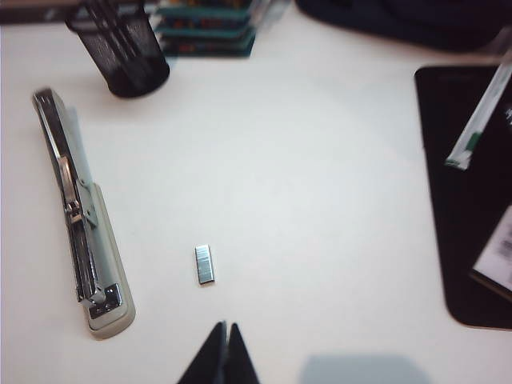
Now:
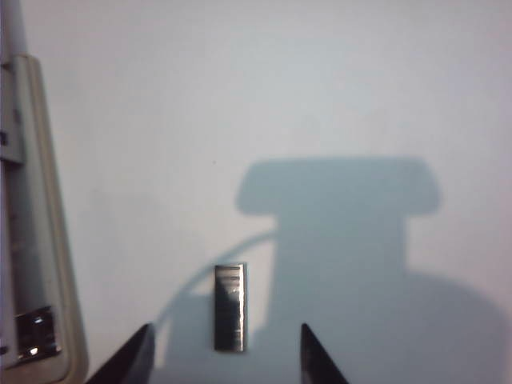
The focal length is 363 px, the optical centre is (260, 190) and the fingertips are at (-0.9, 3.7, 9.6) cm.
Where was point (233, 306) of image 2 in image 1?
[205, 262]
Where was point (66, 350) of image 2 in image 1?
[125, 302]
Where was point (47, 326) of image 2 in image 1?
[115, 292]
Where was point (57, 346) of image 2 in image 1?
[120, 301]
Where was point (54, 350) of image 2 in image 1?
[119, 302]
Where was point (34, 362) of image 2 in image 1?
[109, 311]
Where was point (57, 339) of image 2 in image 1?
[120, 297]
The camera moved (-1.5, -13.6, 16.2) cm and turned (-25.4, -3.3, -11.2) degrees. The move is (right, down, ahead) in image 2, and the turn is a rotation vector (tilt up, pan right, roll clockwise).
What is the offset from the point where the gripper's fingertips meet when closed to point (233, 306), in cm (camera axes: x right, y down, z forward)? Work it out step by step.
Same point in image 1: (205, 262)
Lens distortion: small
With the camera's turn undone = (205, 262) rotated by (25.4, 3.3, 11.2) degrees = (229, 89)
Disparity in y = 89 − 306 = -217 px
Pixels from centre = 89 − 190 = -101 px
Depth = (focal length × move down − pixels from centre × move ahead) / disparity = (363 × (-13.6) − (-101) × 16.2) / (-217) = (-4936.8 − (-1636.2)) / (-217) = -3300.6 / (-217) = 15.2 cm
Right of the camera = (x − centre x) × depth / focal length = (233 − 260) × 15.2 / 363 = -1.1 cm
Down from the camera = (y − centre y) × depth / focal length = (306 − 190) × 15.2 / 363 = 4.9 cm
From the fingertips = (right, down, depth) − fingertips = (-1.1, 4.9, 15.2) − (-0.9, 3.7, 9.6) = (-0.2, 1.2, 5.6) cm
Between the fingers? no
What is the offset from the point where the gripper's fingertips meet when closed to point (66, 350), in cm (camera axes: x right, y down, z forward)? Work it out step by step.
Same point in image 1: (125, 302)
Lens distortion: small
With the camera's turn undone = (125, 302) rotated by (25.4, 3.3, 11.2) degrees = (148, 113)
Disparity in y = 113 − 350 = -237 px
Pixels from centre = 113 − 190 = -77 px
Depth = (focal length × move down − pixels from centre × move ahead) / disparity = (363 × (-13.6) − (-77) × 16.2) / (-237) = (-4936.8 − (-1247.4)) / (-237) = -3689.4 / (-237) = 15.6 cm
Right of the camera = (x − centre x) × depth / focal length = (66 − 260) × 15.6 / 363 = -8.3 cm
Down from the camera = (y − centre y) × depth / focal length = (350 − 190) × 15.6 / 363 = 6.9 cm
From the fingertips = (right, down, depth) − fingertips = (-8.3, 6.9, 15.6) − (-0.9, 3.7, 9.6) = (-7.4, 3.2, 6.0) cm
Between the fingers? no
